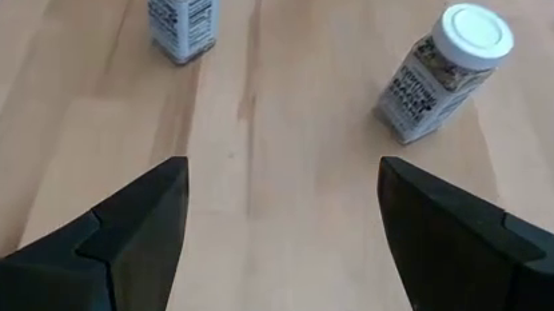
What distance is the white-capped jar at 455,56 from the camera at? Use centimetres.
26.0 cm

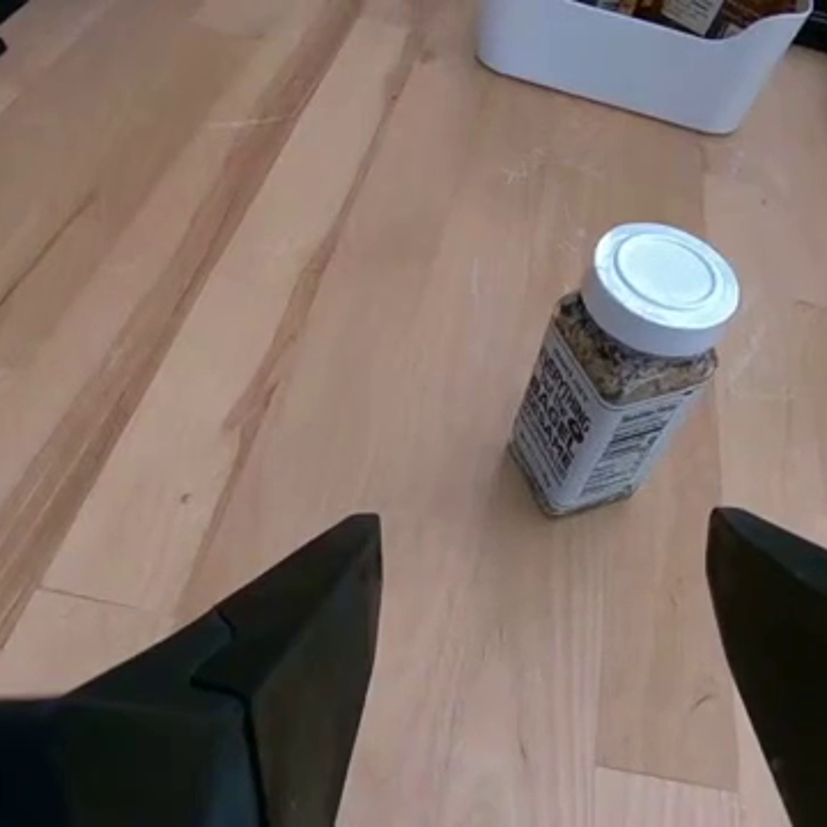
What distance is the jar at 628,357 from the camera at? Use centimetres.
21.9 cm

